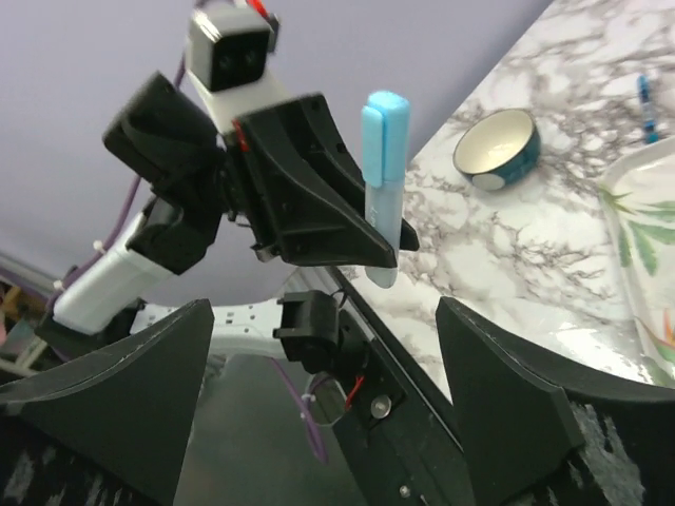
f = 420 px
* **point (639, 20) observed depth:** 0.584 meters
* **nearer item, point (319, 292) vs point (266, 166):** Point (266, 166)
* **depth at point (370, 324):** 0.620 meters
